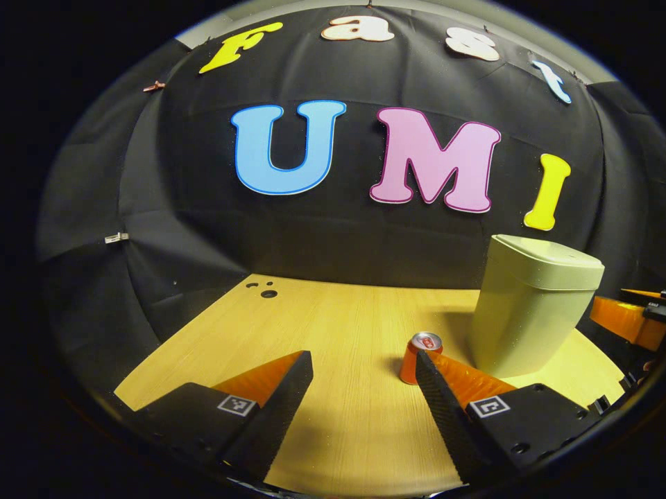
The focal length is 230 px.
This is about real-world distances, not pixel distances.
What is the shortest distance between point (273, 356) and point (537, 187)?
828mm

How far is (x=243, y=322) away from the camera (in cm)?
50.0

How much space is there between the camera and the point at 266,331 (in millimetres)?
471

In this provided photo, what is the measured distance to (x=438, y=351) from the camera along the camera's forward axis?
0.914ft

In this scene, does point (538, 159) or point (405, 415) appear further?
point (538, 159)

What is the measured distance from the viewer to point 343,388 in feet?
1.013

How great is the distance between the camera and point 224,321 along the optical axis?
49.2 centimetres

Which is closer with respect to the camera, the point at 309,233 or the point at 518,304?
the point at 518,304

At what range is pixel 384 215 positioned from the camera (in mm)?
596

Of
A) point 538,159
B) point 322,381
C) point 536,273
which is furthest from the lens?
point 538,159

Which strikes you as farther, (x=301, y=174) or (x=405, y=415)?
(x=301, y=174)

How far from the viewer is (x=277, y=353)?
39.9 centimetres

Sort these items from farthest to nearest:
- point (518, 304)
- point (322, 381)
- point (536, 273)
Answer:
point (322, 381) → point (518, 304) → point (536, 273)

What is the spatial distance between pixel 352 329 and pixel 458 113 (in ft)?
2.305

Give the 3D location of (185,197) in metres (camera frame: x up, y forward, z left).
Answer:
(0.211, 0.647, 0.533)

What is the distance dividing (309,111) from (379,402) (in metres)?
0.754

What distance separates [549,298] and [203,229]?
0.916 m

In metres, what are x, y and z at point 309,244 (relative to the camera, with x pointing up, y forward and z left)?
(0.018, 0.674, 0.071)

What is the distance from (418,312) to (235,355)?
0.470 m

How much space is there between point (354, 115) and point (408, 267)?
20.95 inches

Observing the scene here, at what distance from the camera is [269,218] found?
2.151 feet

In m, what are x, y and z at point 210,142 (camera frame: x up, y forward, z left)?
(0.389, 0.562, 0.410)

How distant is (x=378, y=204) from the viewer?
1.923ft
